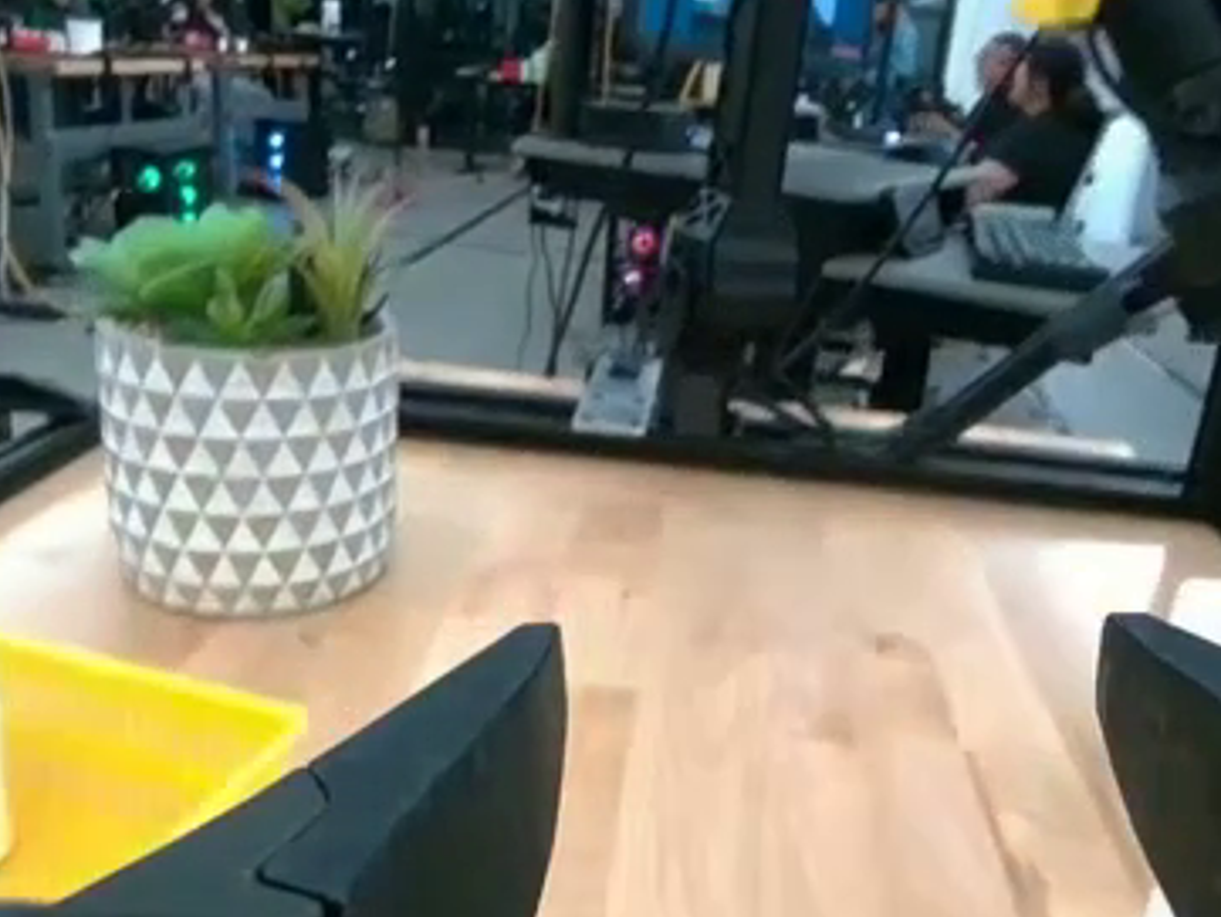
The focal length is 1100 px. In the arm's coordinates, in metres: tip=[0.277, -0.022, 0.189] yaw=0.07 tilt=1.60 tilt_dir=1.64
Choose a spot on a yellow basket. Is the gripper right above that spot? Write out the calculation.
Yellow basket: at (147, 749)
Where the gripper would land: below the image
Offset right in the image ≈ -0.176 m
Offset up in the image ≈ 0.203 m
Image right, in the arm's axes = (cos(yaw), sin(yaw)) = (cos(0.07), sin(0.07)) = (0.998, 0.070)
Image up, in the arm's axes = (-sin(yaw), cos(yaw)) = (-0.070, 0.998)
Move = offset right × image right + offset up × image up = -0.176 × (0.998, 0.070) + 0.203 × (-0.070, 0.998) = (-0.190, 0.190) m
New position = tip + move = (0.277, -0.022) + (-0.190, 0.190) = (0.087, 0.168) m
Distance to move = √((-0.190)² + 0.190²) = 0.269 m
Lined up (within 0.02 m)? 0.269 ≥ 0.02, so no
